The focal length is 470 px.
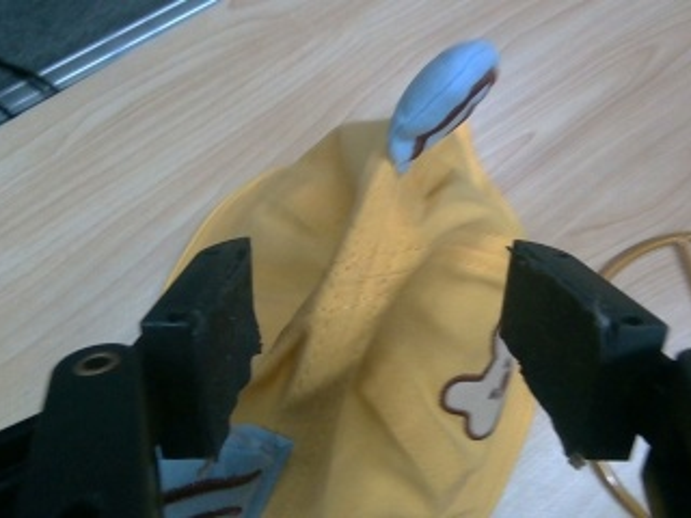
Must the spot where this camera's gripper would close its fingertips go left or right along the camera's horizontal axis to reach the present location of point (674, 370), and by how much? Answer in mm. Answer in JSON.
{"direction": "right", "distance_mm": 39}

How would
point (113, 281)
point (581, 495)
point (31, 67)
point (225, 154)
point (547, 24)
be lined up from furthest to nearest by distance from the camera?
point (31, 67) > point (547, 24) > point (225, 154) > point (113, 281) > point (581, 495)

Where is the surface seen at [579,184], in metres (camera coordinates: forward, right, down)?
(0.263, 0.131, -0.042)

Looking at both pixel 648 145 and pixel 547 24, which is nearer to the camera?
pixel 648 145

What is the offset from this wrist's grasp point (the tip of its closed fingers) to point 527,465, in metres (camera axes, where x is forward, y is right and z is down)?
(0.109, 0.078, 0.091)

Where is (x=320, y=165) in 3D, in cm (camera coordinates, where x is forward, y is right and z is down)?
(25.4, -1.4, -5.1)

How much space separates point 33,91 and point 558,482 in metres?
1.228

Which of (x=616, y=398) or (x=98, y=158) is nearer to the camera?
(x=616, y=398)

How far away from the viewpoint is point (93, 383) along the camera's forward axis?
0.208ft

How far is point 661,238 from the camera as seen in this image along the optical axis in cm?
25.1

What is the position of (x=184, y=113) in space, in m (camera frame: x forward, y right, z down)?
(0.281, -0.098, -0.089)

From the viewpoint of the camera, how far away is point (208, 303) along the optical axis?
2.99 inches

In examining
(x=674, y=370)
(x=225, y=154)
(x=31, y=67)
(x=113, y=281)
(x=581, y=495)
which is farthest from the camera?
(x=31, y=67)

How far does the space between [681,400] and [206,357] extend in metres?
0.068

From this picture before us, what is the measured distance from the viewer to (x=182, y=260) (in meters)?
0.252

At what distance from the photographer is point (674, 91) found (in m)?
0.279

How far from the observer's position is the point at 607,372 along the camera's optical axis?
71mm

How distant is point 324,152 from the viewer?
0.259 metres

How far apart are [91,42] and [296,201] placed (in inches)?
42.97

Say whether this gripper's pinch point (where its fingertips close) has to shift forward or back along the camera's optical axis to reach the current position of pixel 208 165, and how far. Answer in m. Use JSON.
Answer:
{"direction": "forward", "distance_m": 0.158}

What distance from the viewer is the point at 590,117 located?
0.903 ft

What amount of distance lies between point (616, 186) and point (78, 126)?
317 mm

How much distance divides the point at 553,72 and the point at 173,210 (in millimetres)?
240

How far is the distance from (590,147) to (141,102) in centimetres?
26.8

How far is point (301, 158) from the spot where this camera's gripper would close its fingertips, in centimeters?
17.2

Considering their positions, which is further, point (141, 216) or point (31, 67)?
point (31, 67)

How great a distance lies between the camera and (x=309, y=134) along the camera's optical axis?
27.5 cm
